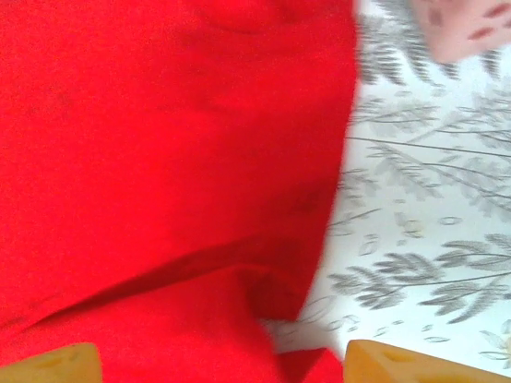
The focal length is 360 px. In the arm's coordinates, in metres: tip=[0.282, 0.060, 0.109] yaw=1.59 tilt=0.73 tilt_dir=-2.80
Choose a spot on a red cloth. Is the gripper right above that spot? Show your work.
Red cloth: at (140, 148)
Going straight down, the gripper lands at: (272, 334)
Offset right in the image ≈ -0.076 m
Offset up in the image ≈ 0.112 m
Image right, in the arm's axes = (cos(yaw), sin(yaw)) = (cos(1.59), sin(1.59)) = (-0.019, 1.000)
Image up, in the arm's axes = (-sin(yaw), cos(yaw)) = (-1.000, -0.019)
Move = offset right · image right + offset up · image up = -0.076 · (-0.019, 1.000) + 0.112 · (-1.000, -0.019) = (-0.111, -0.078) m
Goal = tip + move = (0.282, 0.060) + (-0.111, -0.078) = (0.171, -0.018) m
Length of the move = √((-0.111)² + (-0.078)²) = 0.136 m
Lined up (within 0.02 m)? 0.136 ≥ 0.02, so no
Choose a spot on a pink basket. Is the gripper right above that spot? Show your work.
Pink basket: at (460, 28)
Going straight down, the gripper lands at: (272, 334)
Offset right in the image ≈ 0.096 m
Offset up in the image ≈ 0.132 m
Image right, in the arm's axes = (cos(yaw), sin(yaw)) = (cos(1.59), sin(1.59)) = (-0.019, 1.000)
Image up, in the arm's axes = (-sin(yaw), cos(yaw)) = (-1.000, -0.019)
Move = offset right · image right + offset up · image up = 0.096 · (-0.019, 1.000) + 0.132 · (-1.000, -0.019) = (-0.134, 0.093) m
Goal = tip + move = (0.282, 0.060) + (-0.134, 0.093) = (0.148, 0.153) m
Length of the move = √((-0.134)² + 0.093²) = 0.163 m
Lined up (within 0.02 m)? 0.163 ≥ 0.02, so no
